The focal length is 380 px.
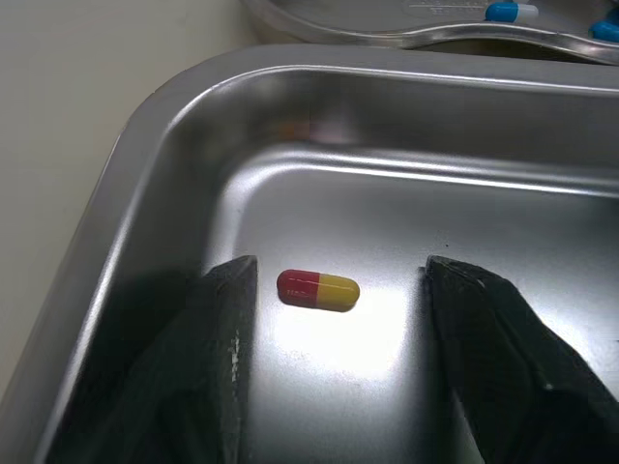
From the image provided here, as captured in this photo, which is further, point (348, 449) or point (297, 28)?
point (297, 28)

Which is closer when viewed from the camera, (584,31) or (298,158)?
(298,158)

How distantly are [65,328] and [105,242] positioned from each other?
0.060 ft

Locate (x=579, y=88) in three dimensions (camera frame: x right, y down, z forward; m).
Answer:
(0.072, -0.038, 0.103)

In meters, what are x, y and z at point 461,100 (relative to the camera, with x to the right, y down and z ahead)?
(0.041, -0.036, 0.106)

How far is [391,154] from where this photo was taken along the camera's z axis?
0.12 metres

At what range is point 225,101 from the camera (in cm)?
10.3

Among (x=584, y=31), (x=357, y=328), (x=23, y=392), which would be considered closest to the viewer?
(x=23, y=392)

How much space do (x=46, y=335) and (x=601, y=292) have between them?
131mm

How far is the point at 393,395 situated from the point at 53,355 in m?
0.07

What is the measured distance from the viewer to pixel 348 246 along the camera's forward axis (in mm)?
108

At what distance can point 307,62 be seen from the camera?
4.09 inches

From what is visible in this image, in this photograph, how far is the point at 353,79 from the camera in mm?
104

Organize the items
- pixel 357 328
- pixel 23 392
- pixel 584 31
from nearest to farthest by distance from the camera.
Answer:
pixel 23 392 → pixel 357 328 → pixel 584 31

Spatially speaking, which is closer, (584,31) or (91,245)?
(91,245)

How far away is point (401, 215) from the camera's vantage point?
0.369 ft

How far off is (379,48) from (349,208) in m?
0.05

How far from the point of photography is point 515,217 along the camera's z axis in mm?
112

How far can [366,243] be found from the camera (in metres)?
0.11

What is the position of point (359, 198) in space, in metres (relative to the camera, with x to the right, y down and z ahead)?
(0.013, -0.009, 0.115)

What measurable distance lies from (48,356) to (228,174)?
6.5 centimetres

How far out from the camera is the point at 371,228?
0.11 m

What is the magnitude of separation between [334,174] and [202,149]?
4.0cm
